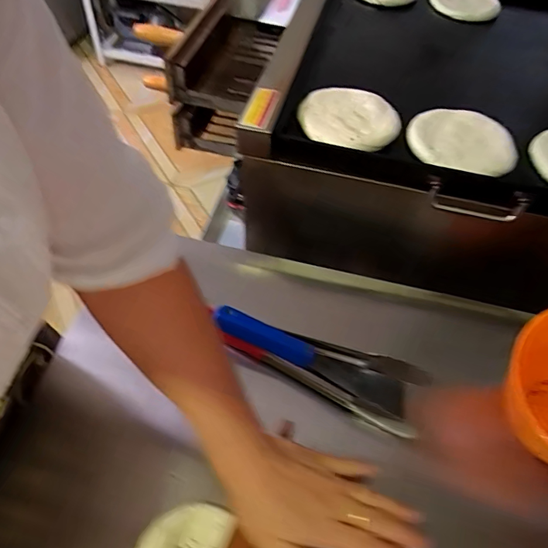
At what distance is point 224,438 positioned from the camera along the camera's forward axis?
0.344 m

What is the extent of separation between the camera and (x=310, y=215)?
1.985 feet

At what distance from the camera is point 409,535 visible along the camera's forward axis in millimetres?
370

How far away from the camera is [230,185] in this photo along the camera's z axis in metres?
0.750

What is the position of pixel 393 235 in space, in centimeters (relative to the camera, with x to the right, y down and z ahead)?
(16.1, -5.2, 58.1)

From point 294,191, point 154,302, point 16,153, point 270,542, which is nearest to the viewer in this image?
point 16,153

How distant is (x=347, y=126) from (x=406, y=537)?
0.455 metres

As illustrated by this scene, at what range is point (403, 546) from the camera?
36.6 centimetres

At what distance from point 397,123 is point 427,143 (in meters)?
0.046

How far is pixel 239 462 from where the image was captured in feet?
1.137

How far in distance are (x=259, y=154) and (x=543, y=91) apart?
52.5cm

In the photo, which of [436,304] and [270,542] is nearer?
[270,542]

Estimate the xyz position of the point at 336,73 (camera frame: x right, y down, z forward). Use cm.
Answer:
(11.2, -36.1, 77.8)

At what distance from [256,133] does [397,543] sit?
436mm

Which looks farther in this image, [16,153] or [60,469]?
[60,469]

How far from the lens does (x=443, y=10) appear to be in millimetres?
779

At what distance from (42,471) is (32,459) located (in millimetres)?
17

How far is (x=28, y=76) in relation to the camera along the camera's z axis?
20.0 centimetres

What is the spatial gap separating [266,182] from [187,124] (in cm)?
26.5

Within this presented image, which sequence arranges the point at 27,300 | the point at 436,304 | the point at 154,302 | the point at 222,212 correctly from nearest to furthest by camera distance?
the point at 27,300 < the point at 154,302 < the point at 436,304 < the point at 222,212

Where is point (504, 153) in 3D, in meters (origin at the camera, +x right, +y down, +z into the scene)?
(0.283, -0.149, 0.530)

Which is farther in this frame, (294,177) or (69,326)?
(69,326)

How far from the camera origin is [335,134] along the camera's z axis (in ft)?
1.784
